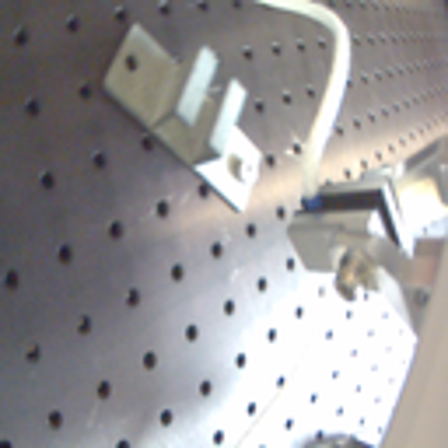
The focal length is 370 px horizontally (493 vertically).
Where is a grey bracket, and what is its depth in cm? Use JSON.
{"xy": [169, 99], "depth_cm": 15.8}
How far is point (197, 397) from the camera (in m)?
0.18
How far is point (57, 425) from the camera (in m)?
0.14
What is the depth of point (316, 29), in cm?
24.3
